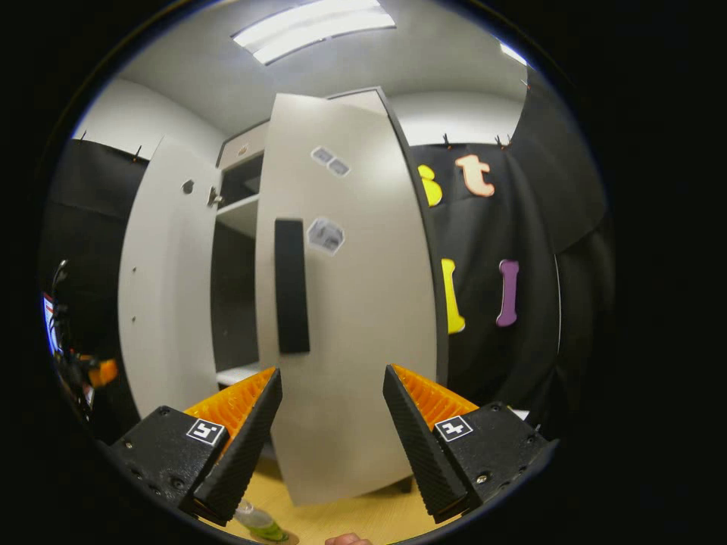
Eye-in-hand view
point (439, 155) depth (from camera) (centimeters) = 107.6
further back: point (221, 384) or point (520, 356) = point (520, 356)
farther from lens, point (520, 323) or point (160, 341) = point (520, 323)
